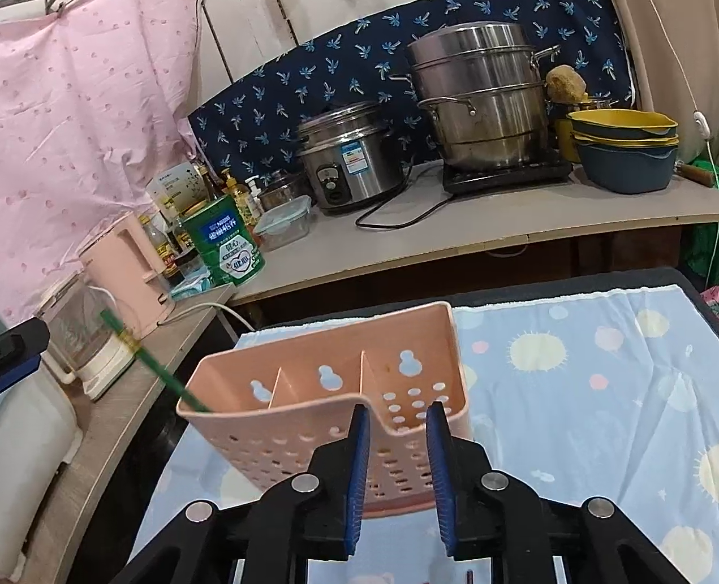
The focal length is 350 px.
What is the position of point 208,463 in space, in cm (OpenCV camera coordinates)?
(-18.1, 19.1, 34.4)

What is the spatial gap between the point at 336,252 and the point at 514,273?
1.134ft

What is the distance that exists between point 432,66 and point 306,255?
47.4 cm

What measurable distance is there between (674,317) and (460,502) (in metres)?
0.396

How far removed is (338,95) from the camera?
971mm

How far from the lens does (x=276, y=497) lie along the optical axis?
0.068 metres

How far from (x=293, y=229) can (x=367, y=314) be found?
422mm

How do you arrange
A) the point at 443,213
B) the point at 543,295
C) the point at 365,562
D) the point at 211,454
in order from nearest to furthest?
the point at 365,562
the point at 211,454
the point at 543,295
the point at 443,213

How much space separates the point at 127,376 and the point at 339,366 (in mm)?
530

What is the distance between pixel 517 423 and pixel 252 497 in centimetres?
26.1

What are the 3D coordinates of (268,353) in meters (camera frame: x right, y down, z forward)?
(-0.066, 0.042, 0.243)

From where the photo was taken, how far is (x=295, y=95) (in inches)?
39.17

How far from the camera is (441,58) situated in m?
0.563

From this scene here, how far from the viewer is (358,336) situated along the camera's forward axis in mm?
228

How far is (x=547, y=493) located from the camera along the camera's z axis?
20.1 cm

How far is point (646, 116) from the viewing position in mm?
484

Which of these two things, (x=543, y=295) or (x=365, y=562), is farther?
(x=543, y=295)

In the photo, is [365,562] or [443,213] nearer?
[365,562]

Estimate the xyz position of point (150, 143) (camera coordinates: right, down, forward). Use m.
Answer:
(-0.704, -0.510, 0.945)

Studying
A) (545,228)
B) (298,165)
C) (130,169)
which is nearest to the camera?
(545,228)

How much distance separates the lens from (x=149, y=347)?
0.607 m

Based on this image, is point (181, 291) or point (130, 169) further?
point (130, 169)

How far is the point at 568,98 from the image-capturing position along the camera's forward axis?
2.039 feet
